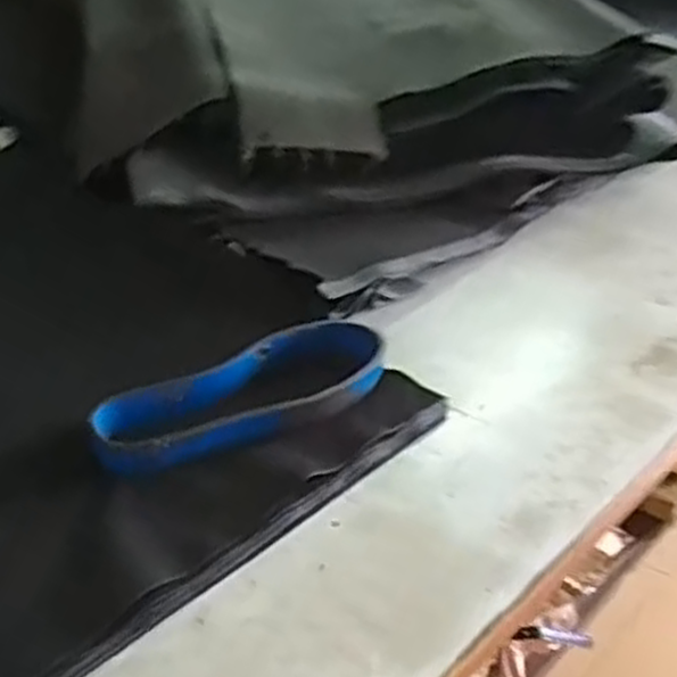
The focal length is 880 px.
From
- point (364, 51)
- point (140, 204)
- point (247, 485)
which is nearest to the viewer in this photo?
point (247, 485)

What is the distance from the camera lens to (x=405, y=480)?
0.816 meters

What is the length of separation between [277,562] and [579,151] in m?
0.804

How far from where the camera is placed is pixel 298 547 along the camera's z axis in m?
0.740

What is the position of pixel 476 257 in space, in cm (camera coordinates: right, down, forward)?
(16.6, -9.6, 112.2)

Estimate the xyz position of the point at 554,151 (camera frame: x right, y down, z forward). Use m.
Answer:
(0.285, -0.245, 1.252)

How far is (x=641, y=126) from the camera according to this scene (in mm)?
1273

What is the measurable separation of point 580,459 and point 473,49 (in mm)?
728

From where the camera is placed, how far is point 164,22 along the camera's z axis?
1.408 m

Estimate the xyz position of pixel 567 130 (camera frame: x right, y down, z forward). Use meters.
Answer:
(0.297, -0.270, 1.239)

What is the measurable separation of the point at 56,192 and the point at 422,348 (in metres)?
0.577

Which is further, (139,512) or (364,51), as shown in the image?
(364,51)

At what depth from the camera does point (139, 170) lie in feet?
3.830

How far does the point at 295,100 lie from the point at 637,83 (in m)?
0.449

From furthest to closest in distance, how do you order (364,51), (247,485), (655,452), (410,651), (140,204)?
(364,51)
(140,204)
(655,452)
(247,485)
(410,651)

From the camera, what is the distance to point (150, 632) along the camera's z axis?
2.131 feet

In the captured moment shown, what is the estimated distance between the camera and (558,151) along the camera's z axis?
1253 millimetres

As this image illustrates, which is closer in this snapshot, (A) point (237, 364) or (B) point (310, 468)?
(B) point (310, 468)

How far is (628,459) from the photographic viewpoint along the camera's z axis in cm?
86.3

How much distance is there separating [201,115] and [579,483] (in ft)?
2.235

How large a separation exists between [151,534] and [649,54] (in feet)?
3.625

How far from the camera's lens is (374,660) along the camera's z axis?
25.66 inches

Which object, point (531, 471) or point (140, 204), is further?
point (140, 204)
